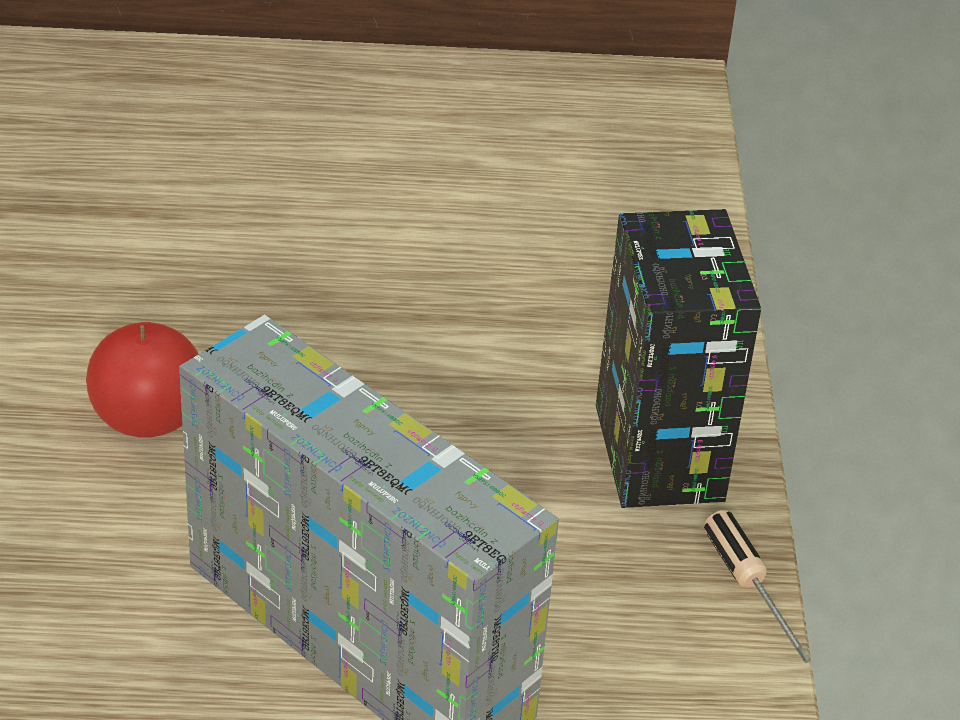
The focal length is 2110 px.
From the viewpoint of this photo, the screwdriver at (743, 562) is 49 inches away.
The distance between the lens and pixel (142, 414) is 51 inches.
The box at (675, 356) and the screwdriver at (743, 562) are 5 inches apart.
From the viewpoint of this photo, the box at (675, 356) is 48 inches away.
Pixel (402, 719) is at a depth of 45 inches.
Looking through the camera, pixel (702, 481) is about 51 inches away.
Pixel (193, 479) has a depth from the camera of 47 inches.
